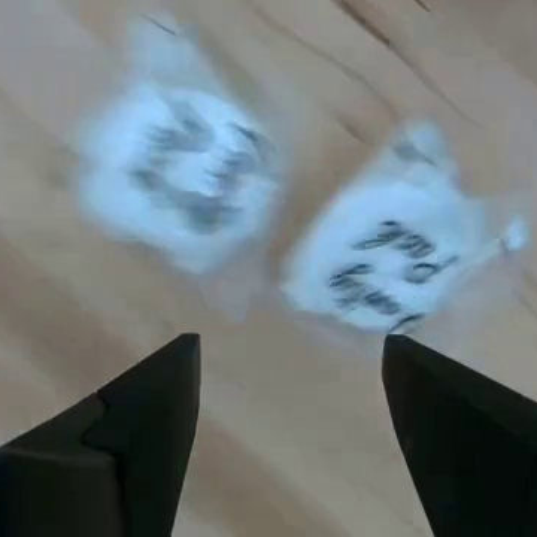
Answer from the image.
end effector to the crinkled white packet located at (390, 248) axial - 8 cm.
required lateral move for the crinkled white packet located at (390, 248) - Right.
